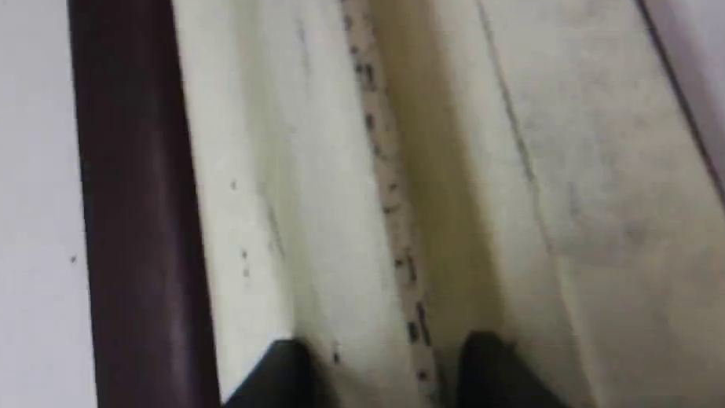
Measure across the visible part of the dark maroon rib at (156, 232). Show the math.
True span ≈ 2.4 cm
Edge pixels: (86, 238), (199, 229)
Apparent span = √((199 - 86)² + (238 - 229)²) = 113 px
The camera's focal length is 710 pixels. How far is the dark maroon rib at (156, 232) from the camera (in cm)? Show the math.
Distance from the camera = focal length × true span / apparent span = 710 × 2.4 / 113 = 15.1 cm
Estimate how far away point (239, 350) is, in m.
0.134
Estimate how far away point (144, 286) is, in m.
0.143
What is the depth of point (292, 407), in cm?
9.5
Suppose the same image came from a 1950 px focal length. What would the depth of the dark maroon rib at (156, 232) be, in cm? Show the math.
Distance from the camera = focal length × true span / apparent span = 1950 × 2.4 / 113 = 41.4 cm
